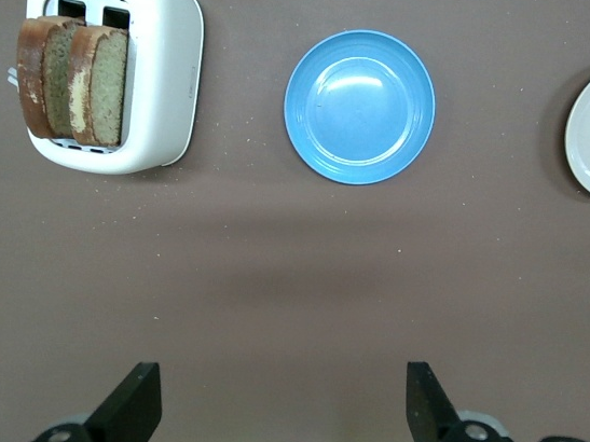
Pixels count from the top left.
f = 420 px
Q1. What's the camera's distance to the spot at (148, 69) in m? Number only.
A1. 0.41

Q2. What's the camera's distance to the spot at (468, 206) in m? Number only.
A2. 0.60

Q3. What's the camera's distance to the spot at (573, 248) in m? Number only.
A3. 0.61

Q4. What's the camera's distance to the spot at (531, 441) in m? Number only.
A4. 0.69

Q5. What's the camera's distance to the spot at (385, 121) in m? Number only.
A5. 0.56

